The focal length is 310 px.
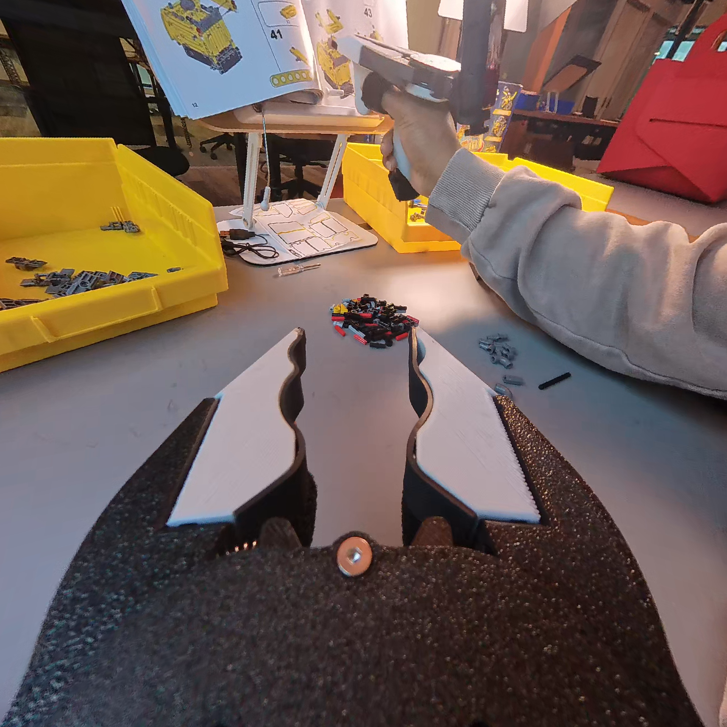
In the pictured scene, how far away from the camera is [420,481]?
7.2cm

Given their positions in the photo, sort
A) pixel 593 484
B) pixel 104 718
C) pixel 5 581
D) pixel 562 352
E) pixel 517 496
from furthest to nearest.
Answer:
pixel 562 352
pixel 593 484
pixel 5 581
pixel 517 496
pixel 104 718

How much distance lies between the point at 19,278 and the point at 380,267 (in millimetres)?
407

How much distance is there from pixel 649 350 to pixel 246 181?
1.612ft

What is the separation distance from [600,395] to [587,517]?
299mm

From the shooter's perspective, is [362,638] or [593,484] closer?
[362,638]

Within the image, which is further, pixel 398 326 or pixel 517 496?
pixel 398 326

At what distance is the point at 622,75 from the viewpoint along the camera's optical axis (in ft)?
13.42

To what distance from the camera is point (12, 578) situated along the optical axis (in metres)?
0.15

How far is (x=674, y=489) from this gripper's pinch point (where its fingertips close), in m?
0.27

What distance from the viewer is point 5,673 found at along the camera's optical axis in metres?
0.13

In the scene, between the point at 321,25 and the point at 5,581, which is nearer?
the point at 5,581

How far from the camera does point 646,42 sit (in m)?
4.04

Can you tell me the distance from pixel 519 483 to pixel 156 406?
25.1 centimetres

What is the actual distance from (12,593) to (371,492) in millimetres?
183

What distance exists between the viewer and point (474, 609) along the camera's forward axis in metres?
0.05

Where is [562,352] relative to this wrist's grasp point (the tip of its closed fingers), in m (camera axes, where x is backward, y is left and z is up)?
(-0.192, -0.225, -0.002)

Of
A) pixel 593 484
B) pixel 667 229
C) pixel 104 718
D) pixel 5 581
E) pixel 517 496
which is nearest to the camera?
pixel 104 718

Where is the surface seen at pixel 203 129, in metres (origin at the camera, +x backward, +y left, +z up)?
(-3.922, 2.052, 3.006)

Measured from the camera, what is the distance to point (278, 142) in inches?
70.06

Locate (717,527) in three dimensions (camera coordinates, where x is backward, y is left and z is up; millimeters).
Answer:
(-211, -245, -113)

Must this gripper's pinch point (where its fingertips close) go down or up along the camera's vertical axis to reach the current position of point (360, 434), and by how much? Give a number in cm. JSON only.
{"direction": "down", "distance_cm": 6.9}

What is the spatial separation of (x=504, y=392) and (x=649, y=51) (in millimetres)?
6778

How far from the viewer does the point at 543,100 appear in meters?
2.81

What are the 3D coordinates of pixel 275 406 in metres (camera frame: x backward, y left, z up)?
(-0.090, 0.026, -0.013)

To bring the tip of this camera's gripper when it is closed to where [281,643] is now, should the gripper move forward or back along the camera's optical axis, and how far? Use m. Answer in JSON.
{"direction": "back", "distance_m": 0.110}

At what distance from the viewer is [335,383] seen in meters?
0.27
